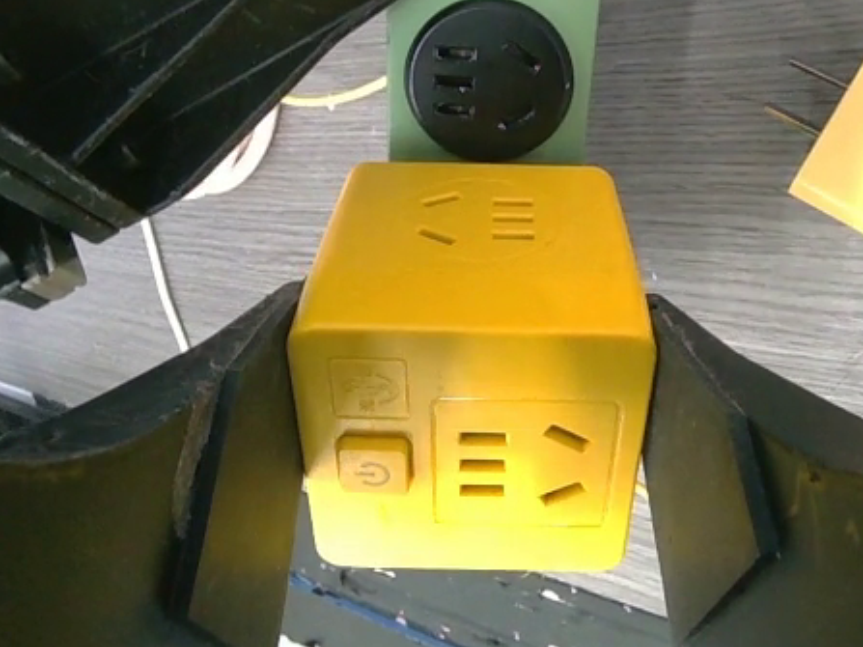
need width of the yellow cube at pixel (472, 338)
Report lengths in centimetres. Roughly is fine. Leave out the unit.
Answer:
6
What's the depth of the yellow cube at pixel (472, 338) in this frame? Report lengths in centimetres. Roughly is fine. Leave out the unit.
Answer:
12
